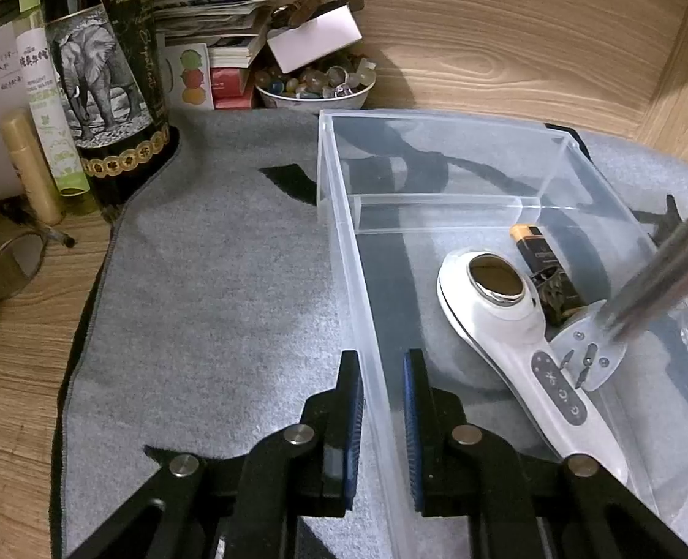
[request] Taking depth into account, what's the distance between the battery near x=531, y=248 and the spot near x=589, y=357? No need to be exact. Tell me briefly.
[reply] About 0.09 metres, straight-line.
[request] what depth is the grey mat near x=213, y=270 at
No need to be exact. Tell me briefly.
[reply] I'd say 0.21 metres.
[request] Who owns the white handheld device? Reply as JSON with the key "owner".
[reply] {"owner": "can't tell from the photo"}
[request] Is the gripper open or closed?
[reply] The gripper is open, with a gap between its jaws.
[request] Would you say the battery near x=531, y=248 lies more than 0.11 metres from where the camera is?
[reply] Yes.
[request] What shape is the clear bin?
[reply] The clear bin is rectangular.
